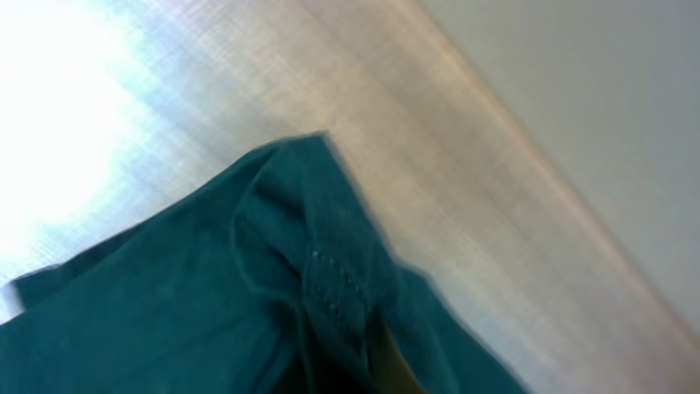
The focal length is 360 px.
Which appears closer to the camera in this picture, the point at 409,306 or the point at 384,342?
the point at 384,342

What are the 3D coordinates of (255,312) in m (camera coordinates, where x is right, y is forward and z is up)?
(-0.060, 0.221, -0.072)

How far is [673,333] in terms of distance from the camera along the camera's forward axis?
1.449 feet

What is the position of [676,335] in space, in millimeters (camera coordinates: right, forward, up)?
(411, 444, -174)

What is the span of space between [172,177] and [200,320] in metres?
0.090

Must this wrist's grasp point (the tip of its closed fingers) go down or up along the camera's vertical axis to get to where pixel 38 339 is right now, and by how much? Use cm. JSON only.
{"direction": "down", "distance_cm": 3.8}

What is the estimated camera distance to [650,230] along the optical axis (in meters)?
0.376

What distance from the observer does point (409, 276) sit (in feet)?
0.948

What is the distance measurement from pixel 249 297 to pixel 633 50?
0.321 meters

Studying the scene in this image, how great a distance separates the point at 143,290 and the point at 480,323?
265 millimetres

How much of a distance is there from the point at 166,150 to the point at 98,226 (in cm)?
5.9

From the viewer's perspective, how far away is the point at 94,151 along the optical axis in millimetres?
209

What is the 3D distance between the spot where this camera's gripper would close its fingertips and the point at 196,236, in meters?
0.155

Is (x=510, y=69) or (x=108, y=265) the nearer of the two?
(x=108, y=265)

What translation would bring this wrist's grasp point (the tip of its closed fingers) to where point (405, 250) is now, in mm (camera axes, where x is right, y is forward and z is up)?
(45, 196, -9)

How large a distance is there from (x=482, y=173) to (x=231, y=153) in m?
0.231

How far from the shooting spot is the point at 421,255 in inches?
11.70

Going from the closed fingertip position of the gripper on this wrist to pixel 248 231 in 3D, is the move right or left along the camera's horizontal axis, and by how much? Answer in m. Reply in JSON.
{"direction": "left", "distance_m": 0.065}

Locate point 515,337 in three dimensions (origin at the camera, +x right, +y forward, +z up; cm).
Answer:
(15.3, 32.8, -13.0)

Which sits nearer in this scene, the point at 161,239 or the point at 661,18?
the point at 161,239

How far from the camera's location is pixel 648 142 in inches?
11.97

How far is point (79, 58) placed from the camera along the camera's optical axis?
213 mm

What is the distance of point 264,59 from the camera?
264mm

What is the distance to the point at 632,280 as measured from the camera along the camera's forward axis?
1.383 ft

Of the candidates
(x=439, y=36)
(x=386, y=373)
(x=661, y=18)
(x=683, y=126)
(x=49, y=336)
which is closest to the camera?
(x=386, y=373)

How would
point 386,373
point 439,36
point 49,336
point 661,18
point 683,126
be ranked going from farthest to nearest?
point 439,36 → point 683,126 → point 661,18 → point 49,336 → point 386,373

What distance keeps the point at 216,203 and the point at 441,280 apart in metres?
0.192
